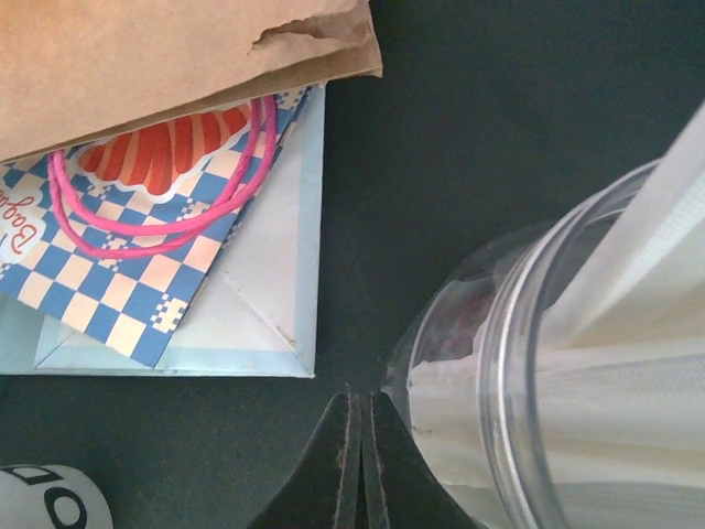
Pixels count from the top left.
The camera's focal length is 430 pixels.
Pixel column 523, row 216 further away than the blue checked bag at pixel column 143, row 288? yes
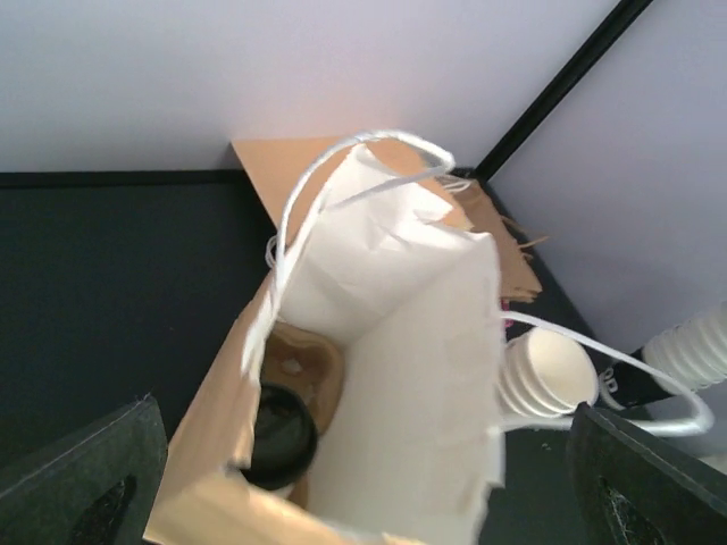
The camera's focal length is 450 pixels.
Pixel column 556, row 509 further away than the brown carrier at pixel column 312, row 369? yes
